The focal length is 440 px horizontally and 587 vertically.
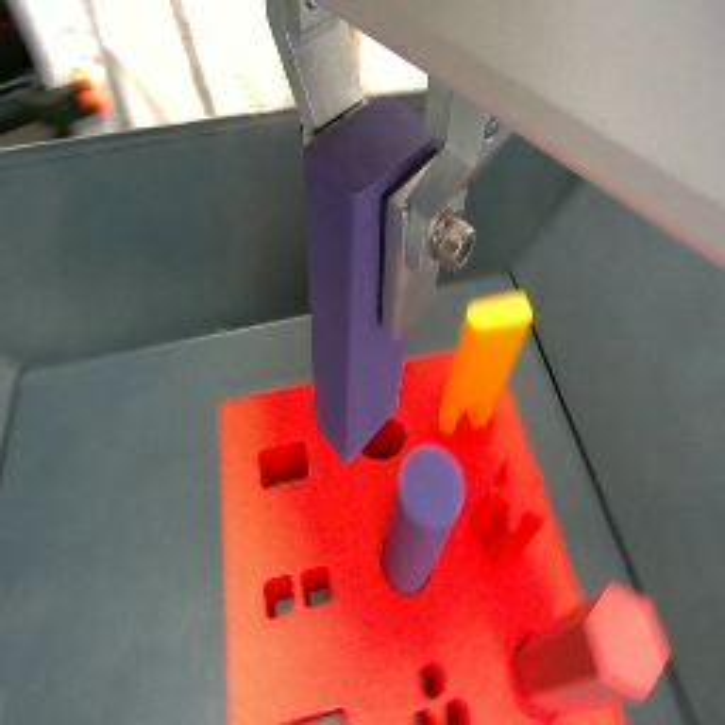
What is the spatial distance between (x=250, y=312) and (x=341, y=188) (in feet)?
1.065

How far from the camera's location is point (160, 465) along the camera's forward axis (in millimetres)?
376

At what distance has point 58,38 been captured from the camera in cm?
32.5

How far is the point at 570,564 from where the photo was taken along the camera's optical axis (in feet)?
1.144

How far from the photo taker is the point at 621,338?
0.377m

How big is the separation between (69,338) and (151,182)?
147 millimetres

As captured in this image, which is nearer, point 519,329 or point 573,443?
point 519,329

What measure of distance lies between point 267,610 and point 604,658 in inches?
7.90

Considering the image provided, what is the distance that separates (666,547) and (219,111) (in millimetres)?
457

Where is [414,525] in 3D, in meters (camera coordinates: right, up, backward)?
(0.029, -0.059, -0.212)

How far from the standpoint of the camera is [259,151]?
1.175 feet

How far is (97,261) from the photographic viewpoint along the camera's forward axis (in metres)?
0.376

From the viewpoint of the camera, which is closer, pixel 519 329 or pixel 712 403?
pixel 519 329

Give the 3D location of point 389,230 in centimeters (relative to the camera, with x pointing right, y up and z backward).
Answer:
(1.0, 3.0, -13.2)

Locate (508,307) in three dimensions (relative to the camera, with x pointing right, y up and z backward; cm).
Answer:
(9.2, 2.5, -26.4)

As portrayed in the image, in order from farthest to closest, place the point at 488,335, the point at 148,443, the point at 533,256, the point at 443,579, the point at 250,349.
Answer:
the point at 533,256
the point at 250,349
the point at 148,443
the point at 443,579
the point at 488,335

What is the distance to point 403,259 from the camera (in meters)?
0.136

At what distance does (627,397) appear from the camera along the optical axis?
36.6cm

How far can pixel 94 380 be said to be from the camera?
410 mm

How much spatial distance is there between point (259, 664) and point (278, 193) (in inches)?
10.68

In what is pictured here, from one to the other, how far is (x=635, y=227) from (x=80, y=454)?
503mm

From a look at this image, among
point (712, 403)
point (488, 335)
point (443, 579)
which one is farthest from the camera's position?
point (712, 403)
